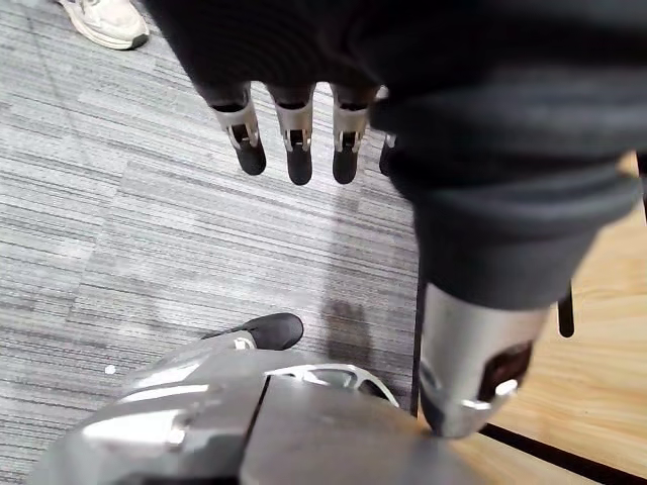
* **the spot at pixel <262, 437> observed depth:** 4.9 inches
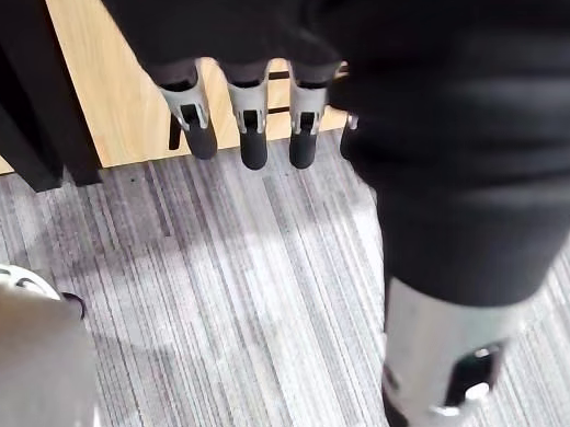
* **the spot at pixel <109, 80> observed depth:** 15.7 inches
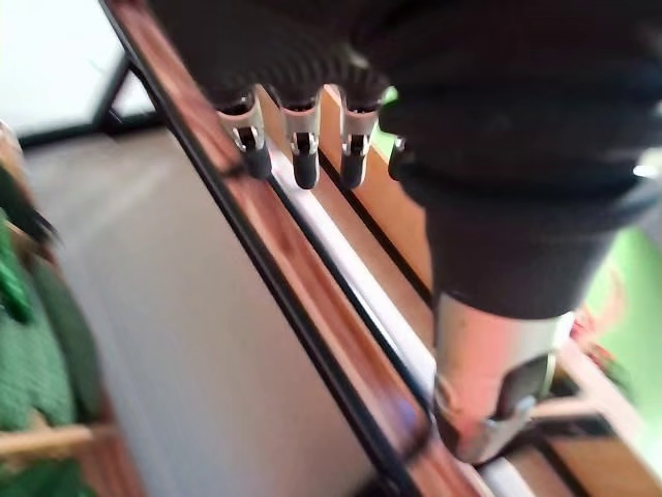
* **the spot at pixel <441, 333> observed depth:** 3.4 inches
